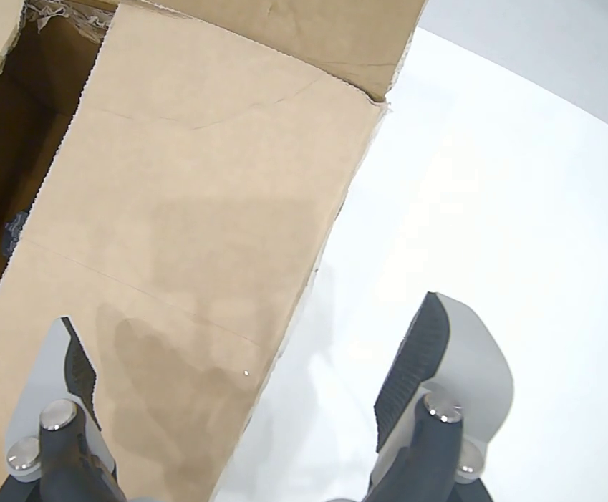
Let me know the depth of the surface at (420, 174).
Answer:
About 323 millimeters
The surface at (109, 19) — depth?
Answer:
About 163 millimeters
Judging from the image, how far is the surface at (109, 19) from the surface at (420, 174)?
Answer:
About 257 millimeters
